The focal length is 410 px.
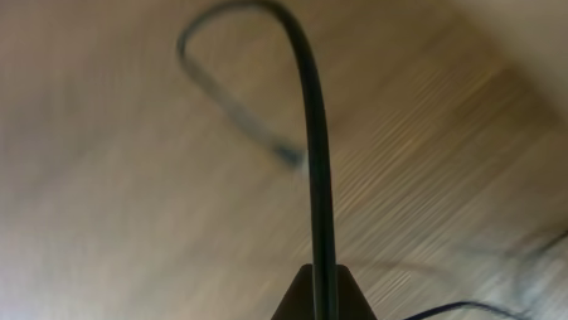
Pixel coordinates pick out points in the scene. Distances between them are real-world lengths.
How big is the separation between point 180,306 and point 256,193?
8.2 centimetres

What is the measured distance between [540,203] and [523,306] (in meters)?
0.069

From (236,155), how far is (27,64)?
0.145 m

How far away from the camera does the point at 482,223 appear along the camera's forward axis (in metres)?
0.262

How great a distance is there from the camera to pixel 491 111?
0.266 metres

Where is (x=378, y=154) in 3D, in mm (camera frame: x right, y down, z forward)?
(63, -4, 266)

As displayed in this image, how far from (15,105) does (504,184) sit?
0.321 m

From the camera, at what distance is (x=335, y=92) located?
269 mm

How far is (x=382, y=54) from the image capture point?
27.0 centimetres

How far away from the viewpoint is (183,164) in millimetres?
268

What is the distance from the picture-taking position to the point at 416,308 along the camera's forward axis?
0.853 feet

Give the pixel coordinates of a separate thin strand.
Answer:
[314, 122]

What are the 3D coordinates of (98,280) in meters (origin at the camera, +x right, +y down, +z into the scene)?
(-0.111, 0.072, 0.265)

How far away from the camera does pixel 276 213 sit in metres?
0.265

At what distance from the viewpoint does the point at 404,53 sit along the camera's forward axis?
0.270 meters
